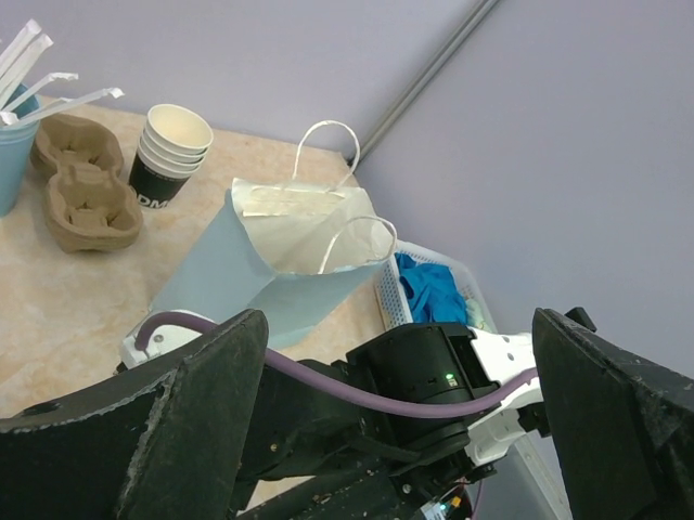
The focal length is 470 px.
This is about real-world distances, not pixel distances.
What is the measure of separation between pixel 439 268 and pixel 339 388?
2.643 ft

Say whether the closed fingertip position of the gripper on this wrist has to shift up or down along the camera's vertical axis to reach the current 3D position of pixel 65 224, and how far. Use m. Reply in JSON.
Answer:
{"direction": "up", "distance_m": 0.062}

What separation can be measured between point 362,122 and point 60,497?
47.64 inches

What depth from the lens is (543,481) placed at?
3.010 feet

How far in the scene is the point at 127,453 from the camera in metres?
0.078

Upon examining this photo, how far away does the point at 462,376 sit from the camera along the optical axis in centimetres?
29.9

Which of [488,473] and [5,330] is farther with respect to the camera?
[488,473]

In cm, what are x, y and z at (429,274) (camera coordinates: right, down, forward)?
(18.2, 3.2, 100.6)

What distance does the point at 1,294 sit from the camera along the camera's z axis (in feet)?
1.921

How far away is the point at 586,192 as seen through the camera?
87.7 centimetres

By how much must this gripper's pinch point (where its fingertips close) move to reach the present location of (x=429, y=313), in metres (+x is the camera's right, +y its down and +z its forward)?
(0.145, 0.084, 0.743)

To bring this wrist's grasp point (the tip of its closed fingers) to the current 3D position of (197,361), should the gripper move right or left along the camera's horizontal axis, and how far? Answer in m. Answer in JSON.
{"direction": "left", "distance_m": 0.048}

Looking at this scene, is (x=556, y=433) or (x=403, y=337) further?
(x=403, y=337)

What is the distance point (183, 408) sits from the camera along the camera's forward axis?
0.097m

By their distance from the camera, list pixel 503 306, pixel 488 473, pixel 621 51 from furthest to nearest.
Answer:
1. pixel 503 306
2. pixel 621 51
3. pixel 488 473

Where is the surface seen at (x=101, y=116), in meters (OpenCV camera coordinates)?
(-0.418, -0.247, 0.848)

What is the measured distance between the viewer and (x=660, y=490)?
71mm

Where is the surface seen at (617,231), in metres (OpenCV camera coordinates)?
(0.514, -0.055, 0.837)

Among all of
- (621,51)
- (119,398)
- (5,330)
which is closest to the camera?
(119,398)

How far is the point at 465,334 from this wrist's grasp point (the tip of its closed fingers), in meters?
0.198

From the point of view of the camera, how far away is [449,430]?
10.98 inches

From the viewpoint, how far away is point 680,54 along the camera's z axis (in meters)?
0.751

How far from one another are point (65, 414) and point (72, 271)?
0.658 metres

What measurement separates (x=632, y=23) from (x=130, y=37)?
34.44 inches

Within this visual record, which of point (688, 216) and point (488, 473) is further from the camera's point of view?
point (688, 216)

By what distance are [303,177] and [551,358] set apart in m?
1.005

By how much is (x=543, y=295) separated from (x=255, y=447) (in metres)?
0.837
